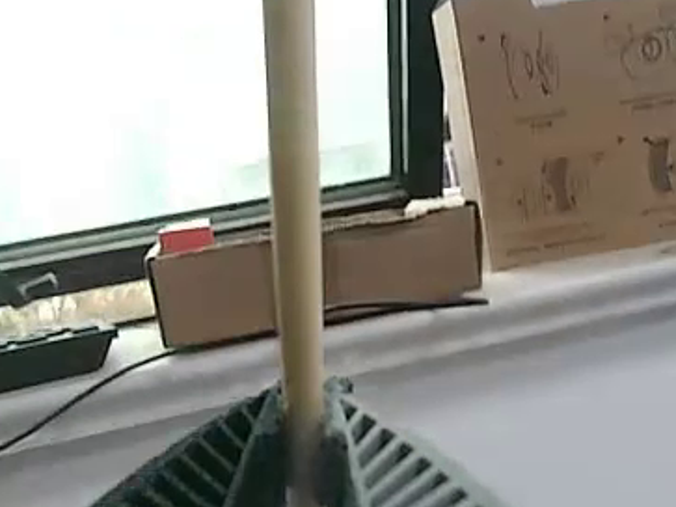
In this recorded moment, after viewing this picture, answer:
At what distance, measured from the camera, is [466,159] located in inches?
23.29

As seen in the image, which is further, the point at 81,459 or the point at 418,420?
the point at 418,420

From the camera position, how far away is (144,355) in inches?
18.44

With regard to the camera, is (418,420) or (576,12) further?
(576,12)

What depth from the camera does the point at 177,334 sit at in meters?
0.443

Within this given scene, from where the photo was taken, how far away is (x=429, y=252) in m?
0.480

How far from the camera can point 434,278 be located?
0.484 meters

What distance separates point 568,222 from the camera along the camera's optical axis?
587 mm

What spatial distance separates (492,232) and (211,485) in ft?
1.608

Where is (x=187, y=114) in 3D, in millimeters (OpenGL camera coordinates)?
(-141, 130, -786)

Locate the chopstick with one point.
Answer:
(291, 110)

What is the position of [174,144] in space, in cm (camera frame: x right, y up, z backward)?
(-15.4, 10.2, -78.8)

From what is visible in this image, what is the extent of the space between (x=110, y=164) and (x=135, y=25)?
0.417ft

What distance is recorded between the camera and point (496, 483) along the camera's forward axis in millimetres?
525

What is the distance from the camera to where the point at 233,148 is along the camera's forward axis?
2.638 feet

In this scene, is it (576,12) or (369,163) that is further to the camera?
(369,163)

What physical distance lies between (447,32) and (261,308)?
251mm

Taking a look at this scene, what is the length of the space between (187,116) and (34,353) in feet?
1.272
